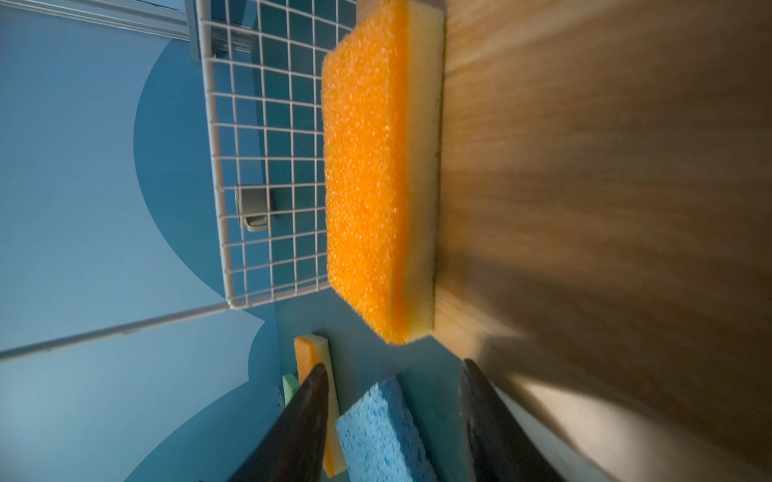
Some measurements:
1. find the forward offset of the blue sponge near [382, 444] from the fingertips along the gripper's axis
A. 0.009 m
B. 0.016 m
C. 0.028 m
C
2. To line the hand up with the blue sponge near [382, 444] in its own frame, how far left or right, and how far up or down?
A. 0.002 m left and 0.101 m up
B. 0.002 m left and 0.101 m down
B
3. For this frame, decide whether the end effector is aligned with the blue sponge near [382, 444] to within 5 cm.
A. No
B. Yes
A
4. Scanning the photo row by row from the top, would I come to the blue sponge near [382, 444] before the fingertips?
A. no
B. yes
A
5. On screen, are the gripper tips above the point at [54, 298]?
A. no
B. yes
A
